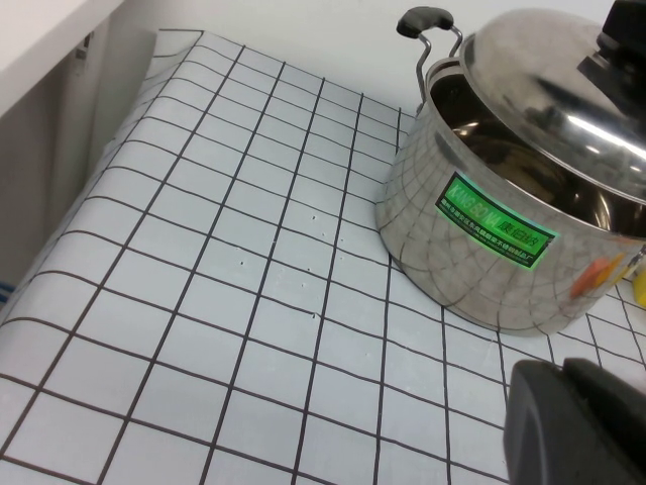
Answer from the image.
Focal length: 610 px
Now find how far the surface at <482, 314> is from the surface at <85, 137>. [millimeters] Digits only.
543
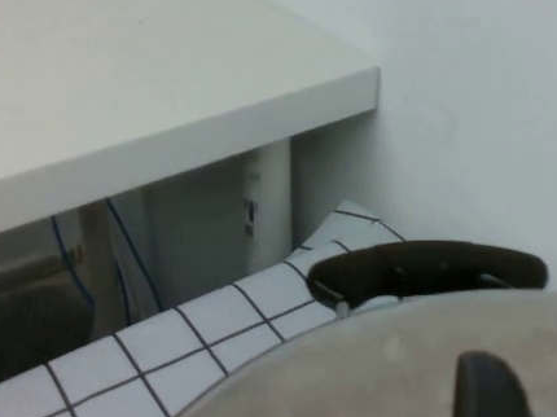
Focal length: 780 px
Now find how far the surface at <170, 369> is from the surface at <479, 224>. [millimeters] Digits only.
220
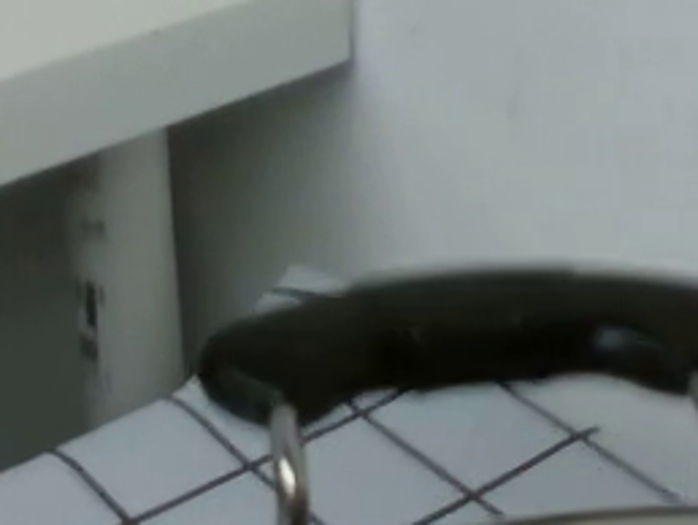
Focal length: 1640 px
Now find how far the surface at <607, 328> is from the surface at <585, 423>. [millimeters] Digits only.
220
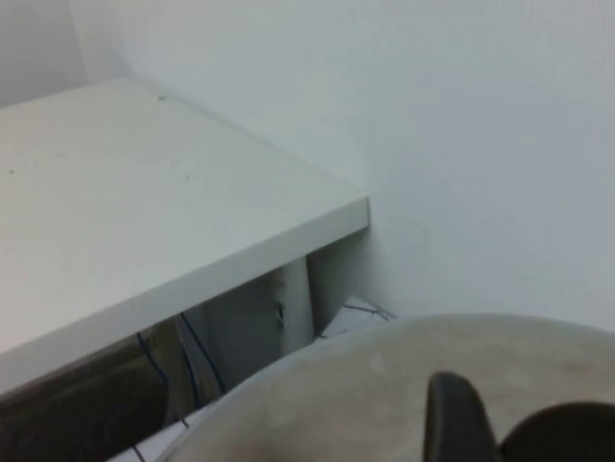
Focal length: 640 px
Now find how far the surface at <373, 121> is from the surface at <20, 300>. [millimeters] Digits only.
314
